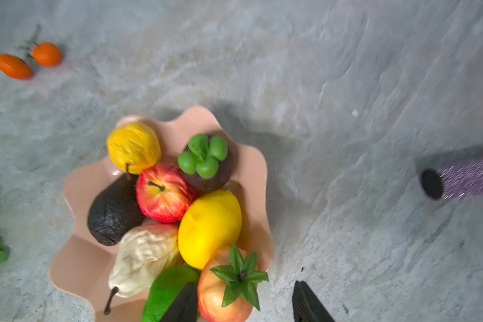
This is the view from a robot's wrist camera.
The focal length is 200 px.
<question>State which way the fruit bowl at [83, 262] must move sideways for it to be horizontally centred in the photo.
(A) left
(B) right</question>
<answer>B</answer>
<question>Does a forward move of 20 cm take the gripper's fingertips past the red apple at [166, 195]?
(A) Yes
(B) No</question>
<answer>A</answer>
<question>Tell me whether the fruit bowl at [83, 262] needs to go down or up in the image to reach the red apple at [166, 195].
(A) up
(B) down</question>
<answer>A</answer>
<question>Going by the image alone, is the fruit bowl at [83, 262] on the right or the left of the red apple at [166, 195]?
(A) right
(B) left</question>
<answer>B</answer>
